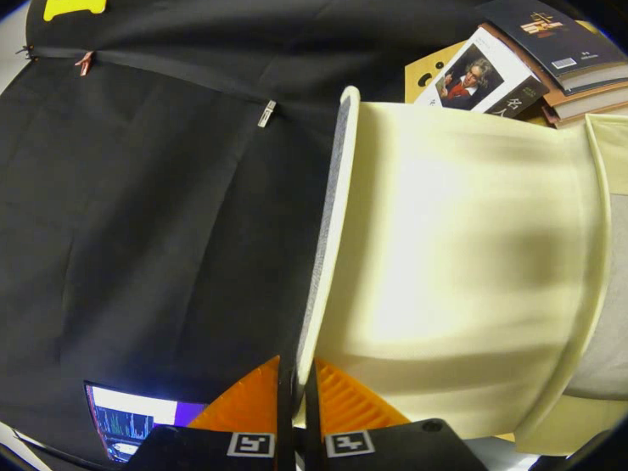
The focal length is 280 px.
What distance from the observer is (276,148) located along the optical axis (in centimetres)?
79.6

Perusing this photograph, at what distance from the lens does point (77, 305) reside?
0.498m

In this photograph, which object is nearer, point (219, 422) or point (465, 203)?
point (219, 422)

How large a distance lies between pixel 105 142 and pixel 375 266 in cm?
78.3

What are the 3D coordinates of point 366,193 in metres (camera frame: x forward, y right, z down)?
(0.151, 0.029, -0.027)

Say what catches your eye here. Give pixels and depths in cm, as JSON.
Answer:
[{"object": "lit screen", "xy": [130, 422], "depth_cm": 45.5}]

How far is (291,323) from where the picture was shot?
2.551 feet

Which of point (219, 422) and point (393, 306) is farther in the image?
point (393, 306)

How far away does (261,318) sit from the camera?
73.7 cm

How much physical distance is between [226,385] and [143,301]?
36.5cm

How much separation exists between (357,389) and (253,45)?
0.855 metres

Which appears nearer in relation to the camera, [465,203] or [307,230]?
[465,203]

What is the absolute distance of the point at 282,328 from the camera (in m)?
0.763

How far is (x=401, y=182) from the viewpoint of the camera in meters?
0.151

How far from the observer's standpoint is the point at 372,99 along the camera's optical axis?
751 millimetres

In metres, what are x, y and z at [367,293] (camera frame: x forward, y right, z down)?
(0.147, 0.030, 0.036)

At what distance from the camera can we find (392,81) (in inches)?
26.38

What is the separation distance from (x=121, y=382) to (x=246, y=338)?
1.338 ft
